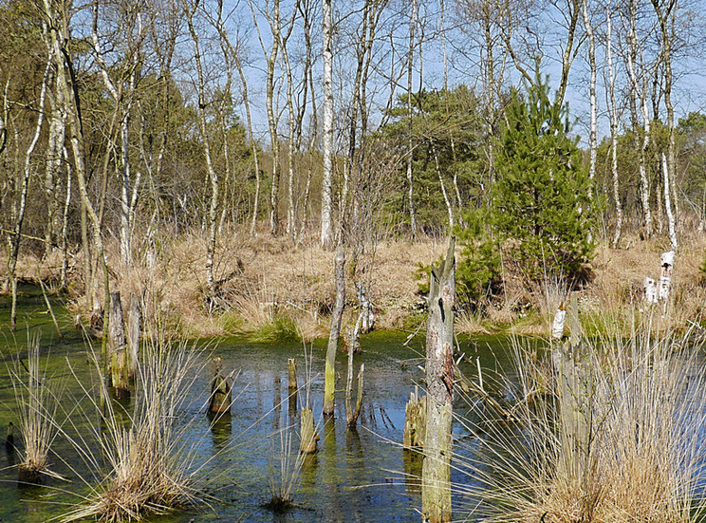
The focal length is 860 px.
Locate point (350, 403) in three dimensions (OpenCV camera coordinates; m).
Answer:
(-0.01, 1.57, 9.49)

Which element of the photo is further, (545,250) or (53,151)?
(53,151)

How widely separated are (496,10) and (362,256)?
11.3 meters

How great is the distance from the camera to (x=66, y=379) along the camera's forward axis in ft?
37.9

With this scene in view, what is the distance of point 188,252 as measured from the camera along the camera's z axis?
62.7 ft

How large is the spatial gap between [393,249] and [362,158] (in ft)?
24.6

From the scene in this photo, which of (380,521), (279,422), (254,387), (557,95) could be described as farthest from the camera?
(557,95)

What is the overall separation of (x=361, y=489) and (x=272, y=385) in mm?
4480

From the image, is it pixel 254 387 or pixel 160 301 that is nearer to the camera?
pixel 160 301

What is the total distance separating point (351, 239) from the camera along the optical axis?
12212 millimetres

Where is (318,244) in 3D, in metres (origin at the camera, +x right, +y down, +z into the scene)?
(-0.82, -0.42, 21.58)

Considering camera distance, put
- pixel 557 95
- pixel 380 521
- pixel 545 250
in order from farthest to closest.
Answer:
pixel 557 95 > pixel 545 250 > pixel 380 521

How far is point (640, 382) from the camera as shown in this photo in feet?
17.5

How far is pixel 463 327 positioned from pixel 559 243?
226cm

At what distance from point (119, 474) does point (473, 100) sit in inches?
893

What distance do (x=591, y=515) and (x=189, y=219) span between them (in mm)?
18160

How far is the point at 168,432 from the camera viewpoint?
6.62m

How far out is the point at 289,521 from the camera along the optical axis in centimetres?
628

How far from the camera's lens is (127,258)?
30.7 feet

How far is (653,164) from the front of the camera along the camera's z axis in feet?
83.7

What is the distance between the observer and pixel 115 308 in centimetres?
1029

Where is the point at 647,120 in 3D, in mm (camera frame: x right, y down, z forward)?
(7347, -3525, 20915)
